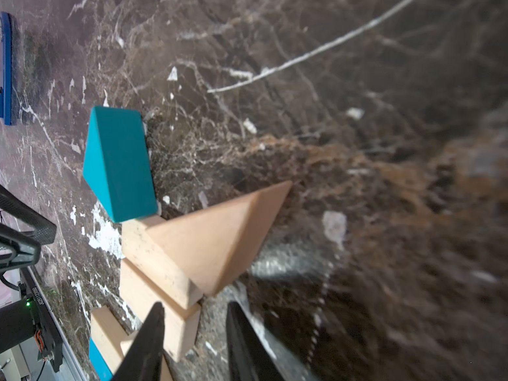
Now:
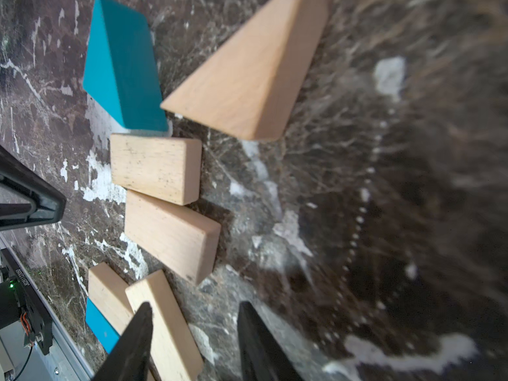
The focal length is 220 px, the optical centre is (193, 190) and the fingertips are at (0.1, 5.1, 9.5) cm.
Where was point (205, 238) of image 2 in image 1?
[183, 324]
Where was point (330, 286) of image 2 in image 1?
out of view
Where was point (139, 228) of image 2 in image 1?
[131, 295]
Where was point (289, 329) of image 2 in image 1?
out of view
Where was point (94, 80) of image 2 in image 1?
[88, 172]
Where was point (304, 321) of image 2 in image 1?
out of view
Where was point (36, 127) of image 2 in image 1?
[51, 170]
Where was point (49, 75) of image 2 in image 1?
[61, 130]
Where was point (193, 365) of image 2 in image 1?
out of view
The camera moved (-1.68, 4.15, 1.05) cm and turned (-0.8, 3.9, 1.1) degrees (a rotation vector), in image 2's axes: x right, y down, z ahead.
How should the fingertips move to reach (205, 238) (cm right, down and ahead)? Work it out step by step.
Same point in image 1: (183, 324)
Lens distortion: small
With the camera's turn undone = (183, 324) rotated by (0.8, -3.9, -1.1) degrees = (171, 321)
Disparity in y = 321 - 238 = 83 px
Pixels from centre = 321 - 190 = 131 px
Depth = (focal length · move down - pixels from centre · move ahead) / disparity = (220 · 4.15 - 131 · 1.05) / 83 = (913 - 137.55) / 83 = 775.45 / 83 = 9.3 cm
Right of the camera = (x - centre x) · depth / focal length = (205 - 193) · 9.3 / 220 = 0.5 cm
Down from the camera = (y - centre y) · depth / focal length = (238 - 190) · 9.3 / 220 = 2.0 cm
Offset = (right, down, depth) - fingertips = (0.5, 2.0, 9.3) - (0.1, 5.1, 9.5) = (0.4, -3.1, -0.2) cm
Would closing now pinch that exact spot? no
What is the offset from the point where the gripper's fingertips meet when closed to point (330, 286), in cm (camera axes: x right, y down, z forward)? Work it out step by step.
Same point in image 1: out of view, so can't triangulate
Depth ≈ 8.5 cm
Right of the camera ≈ 5.3 cm
Down from the camera ≈ 3.5 cm
Offset = (right, down, depth) - fingertips = (5.3, 3.5, 8.5) - (0.1, 5.1, 9.5) = (5.2, -1.6, -1.0) cm
Would closing now pinch that exact spot? no
